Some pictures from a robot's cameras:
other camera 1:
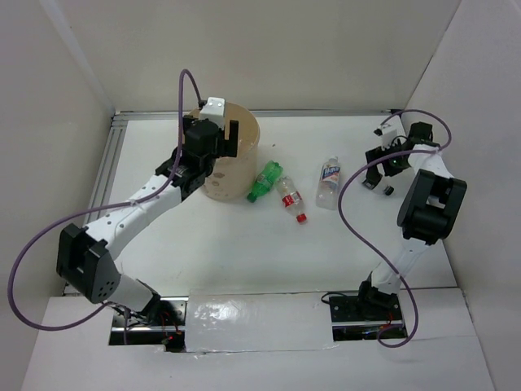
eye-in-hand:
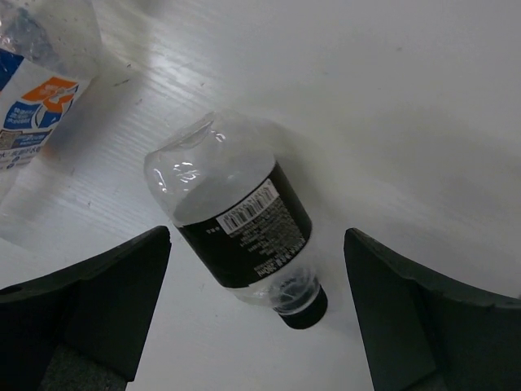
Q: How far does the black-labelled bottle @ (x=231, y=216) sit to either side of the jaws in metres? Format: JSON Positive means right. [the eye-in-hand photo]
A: {"right_m": -0.010}
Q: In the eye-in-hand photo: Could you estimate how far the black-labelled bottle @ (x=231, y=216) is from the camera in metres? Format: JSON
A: {"estimate_m": 0.139}
